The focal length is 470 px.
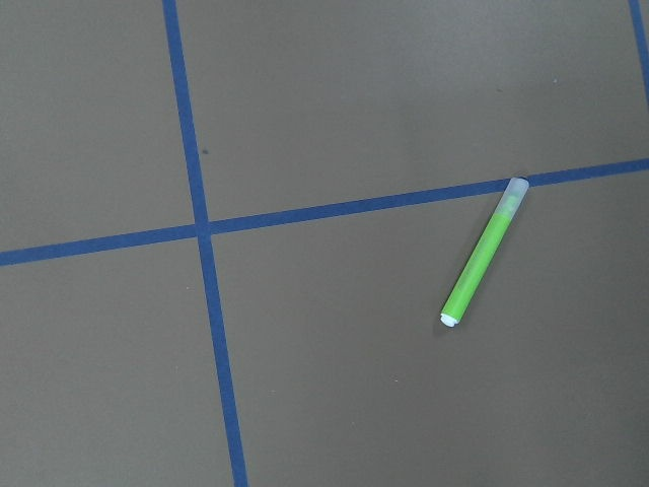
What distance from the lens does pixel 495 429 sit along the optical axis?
384 mm

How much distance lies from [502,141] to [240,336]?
0.887ft

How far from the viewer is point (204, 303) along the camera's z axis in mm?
361

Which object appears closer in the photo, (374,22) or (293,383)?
(293,383)

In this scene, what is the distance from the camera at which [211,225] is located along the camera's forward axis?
365 millimetres

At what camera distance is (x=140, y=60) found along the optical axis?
0.365 m

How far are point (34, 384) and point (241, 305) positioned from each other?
0.520ft

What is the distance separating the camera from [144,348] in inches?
13.90

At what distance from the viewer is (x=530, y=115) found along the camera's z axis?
1.330ft

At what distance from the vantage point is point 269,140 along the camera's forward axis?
37.5 cm

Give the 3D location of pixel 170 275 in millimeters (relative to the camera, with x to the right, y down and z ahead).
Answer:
(-117, 23, 359)

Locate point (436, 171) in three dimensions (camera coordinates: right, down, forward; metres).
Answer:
(0.093, -0.061, 0.391)

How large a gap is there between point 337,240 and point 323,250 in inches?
0.51

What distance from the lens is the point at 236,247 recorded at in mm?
366

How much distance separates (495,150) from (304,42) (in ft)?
0.600

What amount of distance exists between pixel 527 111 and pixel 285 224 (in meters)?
0.231

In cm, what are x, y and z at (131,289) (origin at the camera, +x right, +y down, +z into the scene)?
(-14.5, 3.3, 35.4)

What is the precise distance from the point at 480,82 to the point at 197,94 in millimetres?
236

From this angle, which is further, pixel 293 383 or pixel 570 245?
pixel 570 245

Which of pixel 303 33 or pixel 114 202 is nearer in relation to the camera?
pixel 114 202

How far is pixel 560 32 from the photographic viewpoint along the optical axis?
1.358 feet
